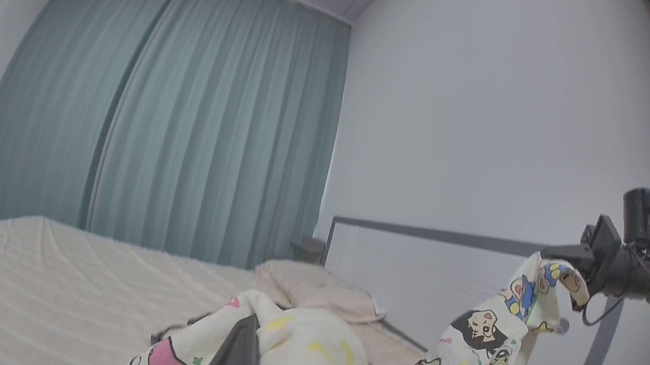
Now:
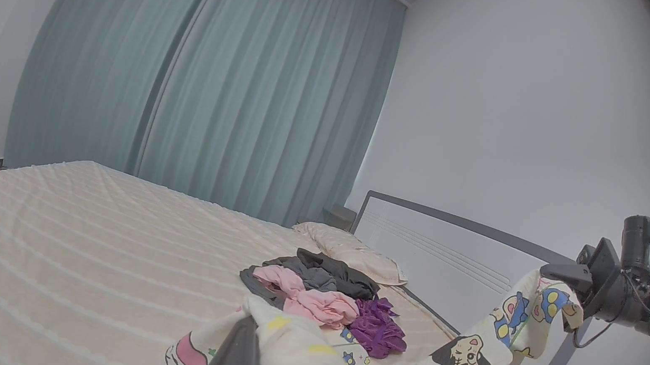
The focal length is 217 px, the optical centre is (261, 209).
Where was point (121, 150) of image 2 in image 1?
[73, 201]
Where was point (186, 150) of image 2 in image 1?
[136, 198]
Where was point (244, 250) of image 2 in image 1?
[175, 306]
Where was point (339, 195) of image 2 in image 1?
[306, 225]
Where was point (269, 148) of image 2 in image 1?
[221, 186]
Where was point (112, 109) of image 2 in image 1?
[63, 161]
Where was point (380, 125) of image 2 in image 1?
[338, 146]
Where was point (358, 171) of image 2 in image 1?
[322, 197]
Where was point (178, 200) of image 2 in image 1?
[119, 252]
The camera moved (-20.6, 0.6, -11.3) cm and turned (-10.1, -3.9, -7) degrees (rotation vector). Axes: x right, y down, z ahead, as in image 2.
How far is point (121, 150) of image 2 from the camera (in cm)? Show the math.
Match in image 1: (73, 201)
Lens distortion: too large to triangulate
Depth ≈ 146.2 cm
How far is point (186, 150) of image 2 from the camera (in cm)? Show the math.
Match in image 1: (136, 198)
Lens distortion: too large to triangulate
Depth ≈ 156.0 cm
